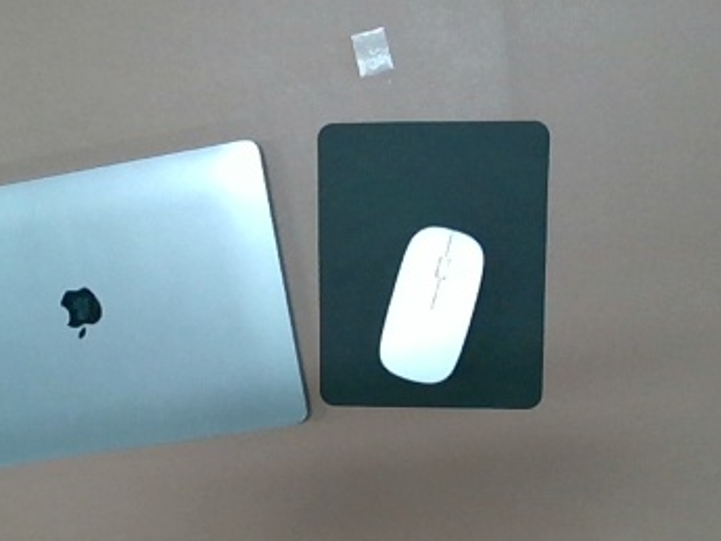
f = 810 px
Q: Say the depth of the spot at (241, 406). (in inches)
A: 23.5in, roughly.
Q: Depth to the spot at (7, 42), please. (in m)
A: Approximately 0.589m.
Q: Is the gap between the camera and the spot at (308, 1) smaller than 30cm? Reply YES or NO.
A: NO
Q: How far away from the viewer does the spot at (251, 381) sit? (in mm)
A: The spot at (251, 381) sits about 593mm away.
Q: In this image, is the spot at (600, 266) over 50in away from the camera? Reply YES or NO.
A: NO
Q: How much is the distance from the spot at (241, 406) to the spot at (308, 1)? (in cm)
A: My estimate is 29.5cm.
